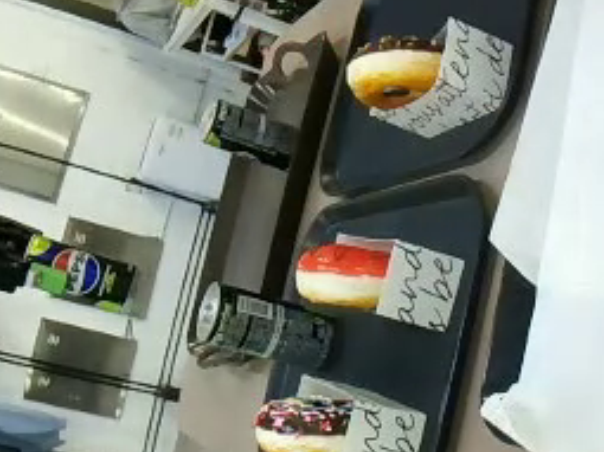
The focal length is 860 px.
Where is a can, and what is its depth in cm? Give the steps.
Pixel: (238, 323)
Edge pixels: (195, 316), (326, 356)
Size in pixels = √((326 - 195)² + (356 - 316)²) = 137 px
Real size ≈ 12.1 cm
Distance from the camera = focal length × real size / size in pixels = 860 × 12.1 / 137 = 76.0 cm
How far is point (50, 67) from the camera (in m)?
3.79
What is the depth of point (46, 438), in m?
3.73
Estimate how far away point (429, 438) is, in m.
0.56
